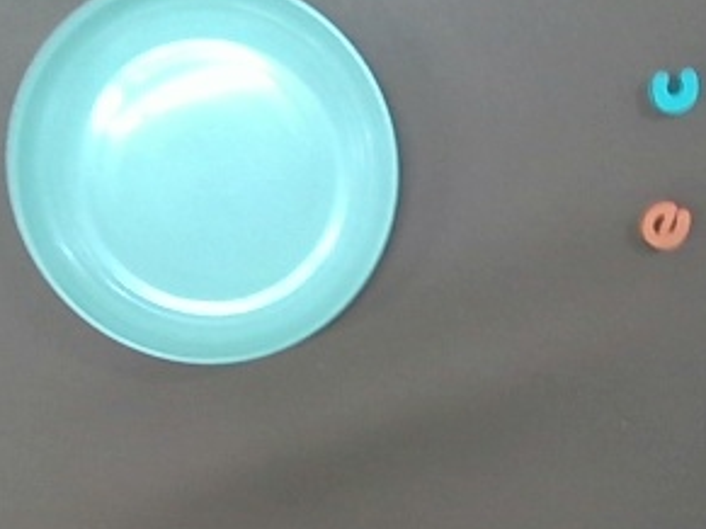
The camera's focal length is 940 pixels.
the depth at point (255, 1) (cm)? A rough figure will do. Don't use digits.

forty-eight centimetres

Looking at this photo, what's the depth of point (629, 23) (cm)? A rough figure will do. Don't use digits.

fifty-one centimetres

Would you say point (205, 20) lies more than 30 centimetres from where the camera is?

yes

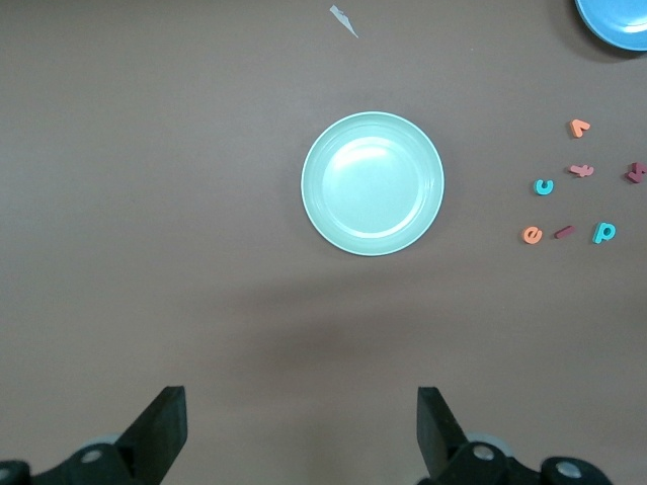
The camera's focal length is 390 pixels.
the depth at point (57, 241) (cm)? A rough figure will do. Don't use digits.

fifty-eight centimetres

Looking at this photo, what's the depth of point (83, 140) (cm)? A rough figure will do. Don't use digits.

fifty-six centimetres

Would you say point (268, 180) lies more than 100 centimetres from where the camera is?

no

